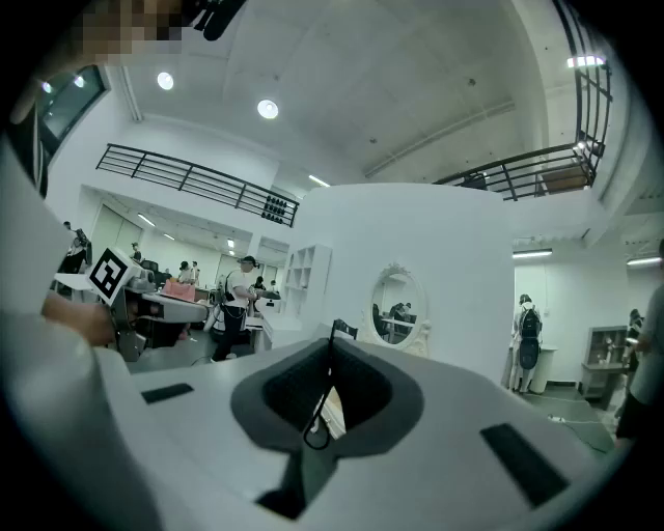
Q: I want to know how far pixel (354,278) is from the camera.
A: 65.8 in
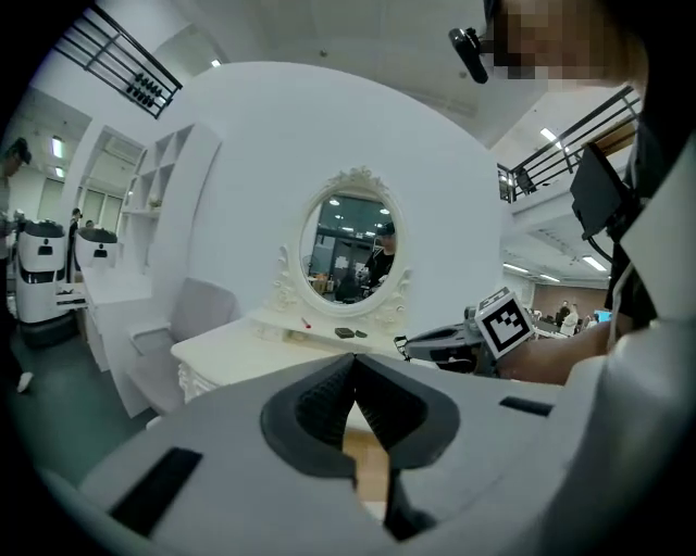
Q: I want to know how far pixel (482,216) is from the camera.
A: 28.5 in
